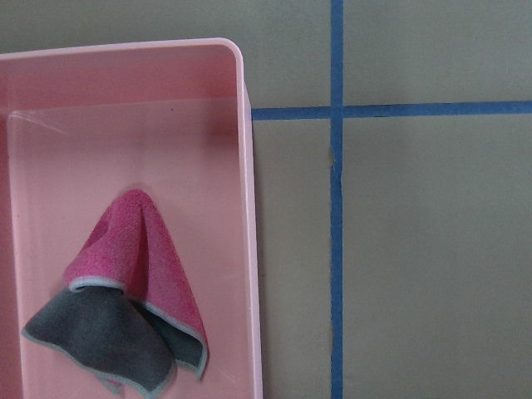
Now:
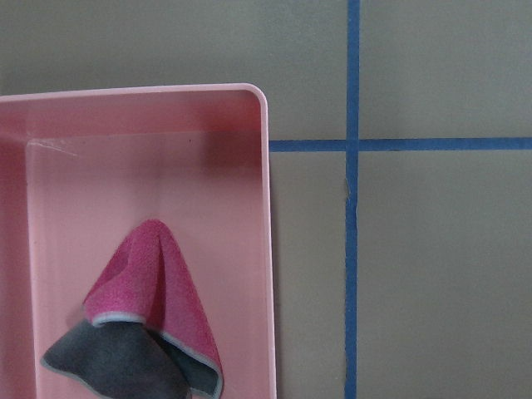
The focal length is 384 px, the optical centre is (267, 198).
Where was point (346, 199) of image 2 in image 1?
[330, 167]
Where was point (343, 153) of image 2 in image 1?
[327, 120]
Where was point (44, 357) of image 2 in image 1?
[25, 328]
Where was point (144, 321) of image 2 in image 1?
[124, 288]
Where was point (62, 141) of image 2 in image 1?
[44, 113]
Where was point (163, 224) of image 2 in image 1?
[145, 194]
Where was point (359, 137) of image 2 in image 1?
[344, 104]
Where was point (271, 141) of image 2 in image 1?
[254, 109]
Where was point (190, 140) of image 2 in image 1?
[172, 110]
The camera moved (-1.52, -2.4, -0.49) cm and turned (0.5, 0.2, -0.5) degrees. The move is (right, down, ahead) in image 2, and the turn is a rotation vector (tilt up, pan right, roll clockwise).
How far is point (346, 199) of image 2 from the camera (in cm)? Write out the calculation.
Same point in image 1: (330, 167)
Lens distortion: small
Without the rotation = (330, 167) rotated by (-0.5, -0.2, 0.5) degrees = (329, 171)
Shift in y = 171 - 199 = -28 px
Pixels from centre = 171 - 198 = -27 px
Depth = (focal length * move down - pixels from centre * move ahead) / shift = (384 * (-2.4) - (-27) * (-0.49)) / (-28) = (-921.6 - 13.23) / (-28) = -934.83 / (-28) = 33.4 cm
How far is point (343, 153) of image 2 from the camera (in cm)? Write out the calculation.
Same point in image 1: (327, 120)
Lens distortion: small
Without the rotation = (327, 120) rotated by (-0.5, -0.2, 0.5) degrees = (326, 124)
Shift in y = 124 - 153 = -29 px
Pixels from centre = 124 - 198 = -74 px
Depth = (focal length * move down - pixels from centre * move ahead) / shift = (384 * (-2.4) - (-74) * (-0.49)) / (-29) = (-921.6 - 36.26) / (-29) = -957.86 / (-29) = 33.0 cm
